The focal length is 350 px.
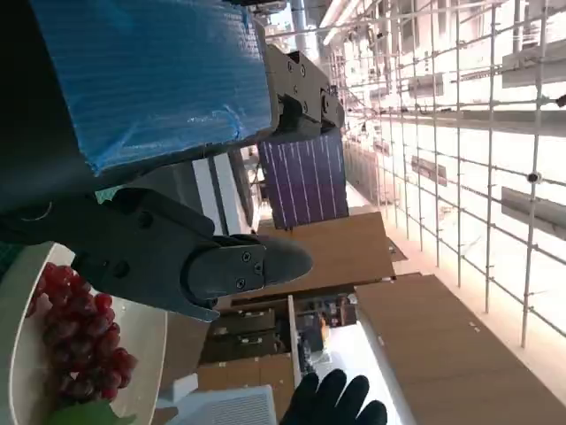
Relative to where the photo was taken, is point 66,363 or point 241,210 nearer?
point 66,363

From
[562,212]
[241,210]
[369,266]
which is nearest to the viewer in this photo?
[241,210]

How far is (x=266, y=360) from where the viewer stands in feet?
8.826

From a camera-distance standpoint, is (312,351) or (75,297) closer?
(75,297)

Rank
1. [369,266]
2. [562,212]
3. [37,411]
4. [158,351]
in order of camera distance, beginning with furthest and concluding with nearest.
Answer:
[369,266], [562,212], [158,351], [37,411]

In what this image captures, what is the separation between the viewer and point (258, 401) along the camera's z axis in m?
1.049

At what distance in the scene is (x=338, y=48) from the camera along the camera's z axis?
15.203 ft

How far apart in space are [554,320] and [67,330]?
142.89 inches

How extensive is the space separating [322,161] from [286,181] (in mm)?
182

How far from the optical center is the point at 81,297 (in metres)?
0.300

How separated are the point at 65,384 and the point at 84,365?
22mm

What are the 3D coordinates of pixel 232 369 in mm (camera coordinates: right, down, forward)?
(-375, 1171, 2613)

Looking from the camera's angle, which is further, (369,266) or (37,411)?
(369,266)

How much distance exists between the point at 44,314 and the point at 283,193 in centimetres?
130.4

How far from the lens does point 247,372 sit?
2.579 meters

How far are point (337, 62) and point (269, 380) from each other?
4.025 m

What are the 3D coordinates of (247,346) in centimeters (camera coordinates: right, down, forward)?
(-28.6, 109.1, 286.4)

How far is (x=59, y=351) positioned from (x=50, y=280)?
66 millimetres

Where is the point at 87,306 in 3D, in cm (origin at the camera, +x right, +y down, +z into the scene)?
(-17.1, 8.1, 30.1)

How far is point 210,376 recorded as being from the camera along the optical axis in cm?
255.4

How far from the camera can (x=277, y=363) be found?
2.656 m

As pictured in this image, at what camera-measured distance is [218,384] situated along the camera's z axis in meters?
2.479

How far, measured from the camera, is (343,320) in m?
3.364
